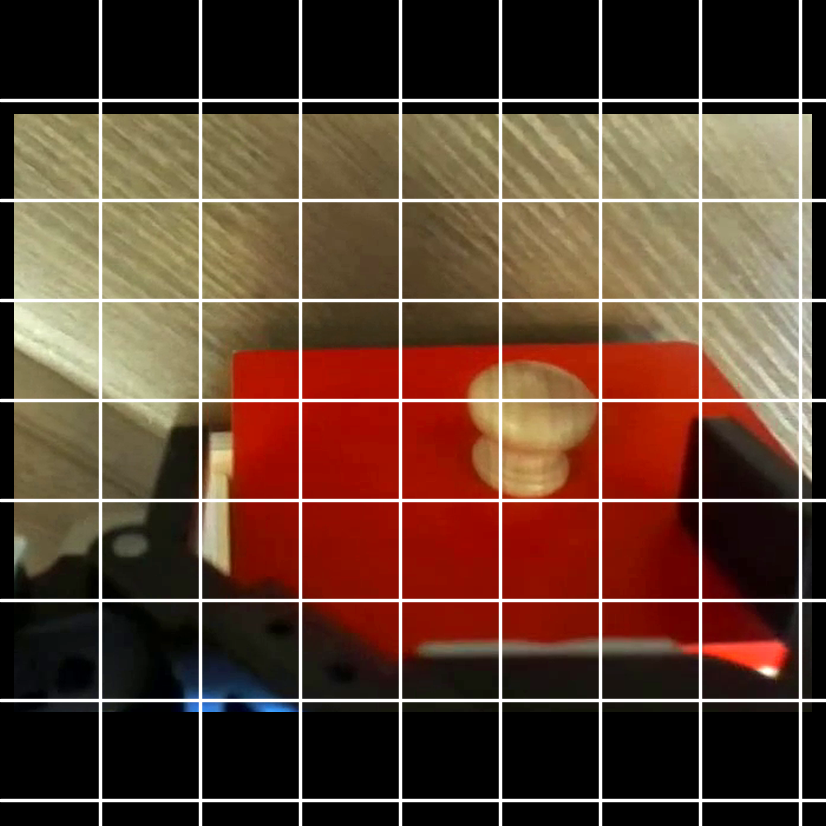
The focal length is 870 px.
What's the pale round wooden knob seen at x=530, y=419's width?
Probably around 22 millimeters.
